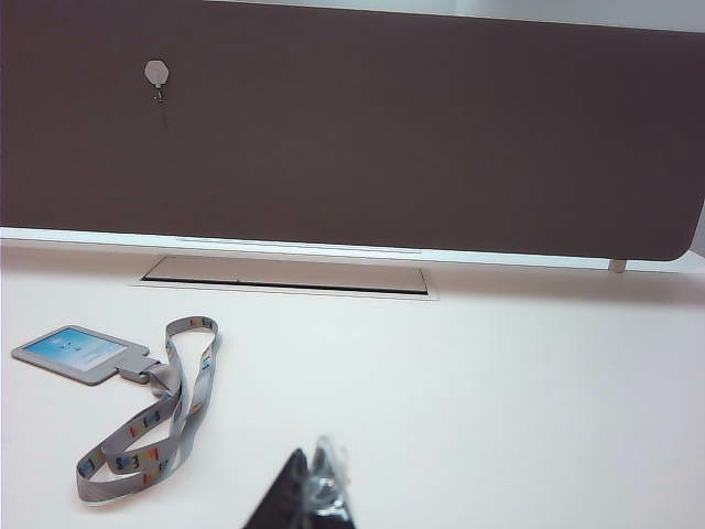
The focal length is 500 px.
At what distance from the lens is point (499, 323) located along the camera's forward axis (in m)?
0.586

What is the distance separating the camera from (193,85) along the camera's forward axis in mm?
672

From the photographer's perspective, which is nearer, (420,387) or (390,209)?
(420,387)

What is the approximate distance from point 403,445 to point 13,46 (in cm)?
69.8

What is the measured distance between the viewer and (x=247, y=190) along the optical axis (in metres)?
0.726

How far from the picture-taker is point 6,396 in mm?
407

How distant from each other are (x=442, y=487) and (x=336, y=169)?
47.8 cm

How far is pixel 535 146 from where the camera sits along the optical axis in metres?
0.702

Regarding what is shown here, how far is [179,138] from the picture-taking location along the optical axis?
2.288ft

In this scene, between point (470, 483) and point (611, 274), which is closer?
point (470, 483)

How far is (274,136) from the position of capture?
0.696 metres

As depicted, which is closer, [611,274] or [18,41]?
[18,41]

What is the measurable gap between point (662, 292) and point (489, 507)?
0.524m

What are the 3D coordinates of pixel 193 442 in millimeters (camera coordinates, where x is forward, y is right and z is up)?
(369, -121, -132)

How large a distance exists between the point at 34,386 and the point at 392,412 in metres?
0.301

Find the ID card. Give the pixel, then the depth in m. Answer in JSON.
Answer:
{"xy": [76, 353], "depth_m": 0.466}

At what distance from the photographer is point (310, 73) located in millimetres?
666

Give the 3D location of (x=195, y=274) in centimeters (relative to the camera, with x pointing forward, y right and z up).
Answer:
(67.2, -21.9, -1.6)
